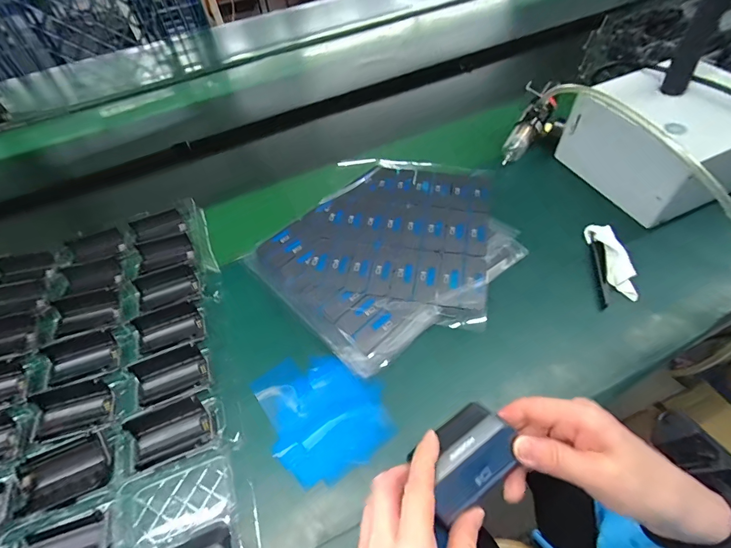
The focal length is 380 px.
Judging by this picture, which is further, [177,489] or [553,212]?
[553,212]

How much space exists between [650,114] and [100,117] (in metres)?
1.51

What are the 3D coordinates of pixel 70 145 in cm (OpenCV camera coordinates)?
(-99.5, -43.5, 127.4)

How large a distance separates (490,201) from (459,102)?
0.93 meters

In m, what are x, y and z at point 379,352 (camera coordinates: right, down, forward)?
(0.014, 0.080, 0.386)

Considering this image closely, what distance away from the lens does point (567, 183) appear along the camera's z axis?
52.9cm

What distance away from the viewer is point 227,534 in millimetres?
296

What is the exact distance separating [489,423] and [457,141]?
131.6 centimetres

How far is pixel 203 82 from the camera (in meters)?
1.39

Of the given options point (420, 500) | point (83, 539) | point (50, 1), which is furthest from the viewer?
point (50, 1)

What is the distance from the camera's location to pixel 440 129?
1436 mm

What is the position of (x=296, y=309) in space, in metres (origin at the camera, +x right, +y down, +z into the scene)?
(-0.078, 0.040, 0.428)

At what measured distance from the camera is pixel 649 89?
0.51 m

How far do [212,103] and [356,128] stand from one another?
63.0 centimetres

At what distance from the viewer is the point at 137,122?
134.6 cm

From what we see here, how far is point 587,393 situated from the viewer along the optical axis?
1.190ft

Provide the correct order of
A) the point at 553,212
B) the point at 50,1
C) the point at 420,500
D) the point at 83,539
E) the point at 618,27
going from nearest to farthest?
the point at 420,500, the point at 83,539, the point at 553,212, the point at 618,27, the point at 50,1

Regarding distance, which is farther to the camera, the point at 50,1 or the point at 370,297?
the point at 50,1

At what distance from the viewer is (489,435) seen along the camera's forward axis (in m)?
0.26

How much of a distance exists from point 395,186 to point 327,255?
150 mm

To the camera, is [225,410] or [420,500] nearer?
[420,500]

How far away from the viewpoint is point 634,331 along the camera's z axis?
39.3 cm

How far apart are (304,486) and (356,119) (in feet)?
5.07
